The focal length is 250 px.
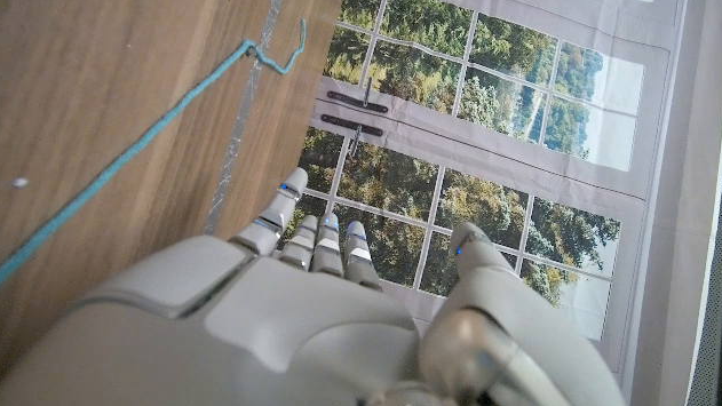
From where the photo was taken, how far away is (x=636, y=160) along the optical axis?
0.552 m

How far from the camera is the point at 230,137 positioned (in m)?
0.225

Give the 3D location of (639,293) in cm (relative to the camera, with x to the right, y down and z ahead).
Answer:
(58.6, 17.7, 52.4)

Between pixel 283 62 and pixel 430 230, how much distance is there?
36.4cm

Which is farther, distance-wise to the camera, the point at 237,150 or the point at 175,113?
the point at 237,150

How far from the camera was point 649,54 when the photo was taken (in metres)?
0.579

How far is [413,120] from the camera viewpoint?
0.522 meters

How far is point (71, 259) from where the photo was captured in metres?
0.113

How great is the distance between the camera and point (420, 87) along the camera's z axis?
53.3 cm

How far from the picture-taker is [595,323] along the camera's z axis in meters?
0.510

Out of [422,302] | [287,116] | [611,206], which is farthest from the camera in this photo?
[611,206]

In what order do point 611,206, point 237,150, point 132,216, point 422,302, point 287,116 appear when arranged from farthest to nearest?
point 611,206, point 422,302, point 287,116, point 237,150, point 132,216

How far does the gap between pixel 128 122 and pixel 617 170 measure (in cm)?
78.9

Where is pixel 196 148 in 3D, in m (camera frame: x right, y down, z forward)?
(-0.116, -0.035, 0.182)

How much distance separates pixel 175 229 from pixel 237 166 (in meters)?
0.087

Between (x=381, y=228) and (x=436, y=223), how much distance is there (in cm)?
11.0

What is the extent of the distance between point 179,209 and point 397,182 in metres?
0.386

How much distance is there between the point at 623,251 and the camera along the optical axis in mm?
529

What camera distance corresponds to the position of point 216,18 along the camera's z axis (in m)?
0.172

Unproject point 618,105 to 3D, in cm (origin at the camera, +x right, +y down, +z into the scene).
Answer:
(56.8, -19.8, 56.3)

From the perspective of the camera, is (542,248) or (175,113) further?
(542,248)

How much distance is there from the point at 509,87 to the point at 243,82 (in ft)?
1.803
